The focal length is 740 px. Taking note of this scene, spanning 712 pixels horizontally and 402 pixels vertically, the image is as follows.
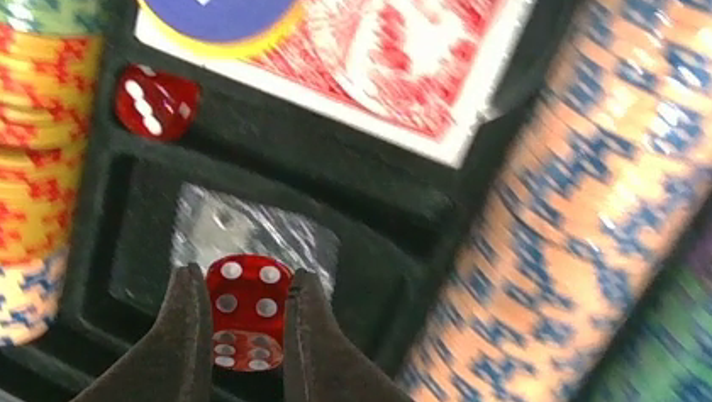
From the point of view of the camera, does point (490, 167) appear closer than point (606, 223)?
No

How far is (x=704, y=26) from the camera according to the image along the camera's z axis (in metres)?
0.14

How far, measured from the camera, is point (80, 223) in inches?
8.71

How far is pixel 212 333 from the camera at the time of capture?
105 millimetres

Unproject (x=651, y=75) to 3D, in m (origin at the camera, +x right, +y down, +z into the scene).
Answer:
(0.055, -0.024, 0.146)

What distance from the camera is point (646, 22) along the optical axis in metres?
0.14

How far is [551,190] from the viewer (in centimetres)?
16.3

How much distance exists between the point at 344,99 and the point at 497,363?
0.241 feet

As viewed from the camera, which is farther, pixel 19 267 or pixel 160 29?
pixel 19 267

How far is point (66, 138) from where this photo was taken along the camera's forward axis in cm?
19.9

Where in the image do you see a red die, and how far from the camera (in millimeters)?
(158, 102), 198 millimeters

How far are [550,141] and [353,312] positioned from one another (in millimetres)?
94

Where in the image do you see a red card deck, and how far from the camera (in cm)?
[407, 16], 16.8 cm

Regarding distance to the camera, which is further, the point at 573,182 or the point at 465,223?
the point at 465,223

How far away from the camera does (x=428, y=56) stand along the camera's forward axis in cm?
17.1

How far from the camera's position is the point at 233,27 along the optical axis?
174 mm

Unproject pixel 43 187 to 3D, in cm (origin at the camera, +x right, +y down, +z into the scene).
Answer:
(-9.0, -0.4, 20.3)

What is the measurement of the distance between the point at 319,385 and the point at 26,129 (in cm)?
13.9

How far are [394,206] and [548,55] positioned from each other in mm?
62
